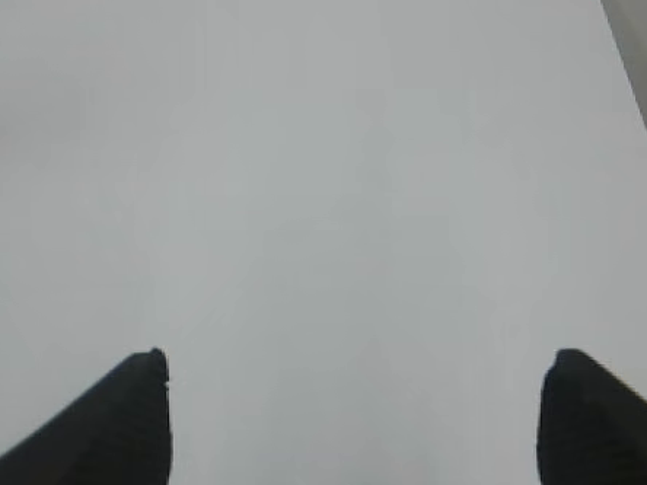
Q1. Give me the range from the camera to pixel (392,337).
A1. 37.3 centimeters

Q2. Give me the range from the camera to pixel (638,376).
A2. 36.1 centimeters

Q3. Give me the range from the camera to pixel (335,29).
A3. 52.2 centimeters

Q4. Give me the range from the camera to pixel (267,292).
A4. 38.8 centimeters

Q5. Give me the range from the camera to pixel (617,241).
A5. 41.1 centimeters

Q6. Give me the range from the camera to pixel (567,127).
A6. 46.6 centimeters

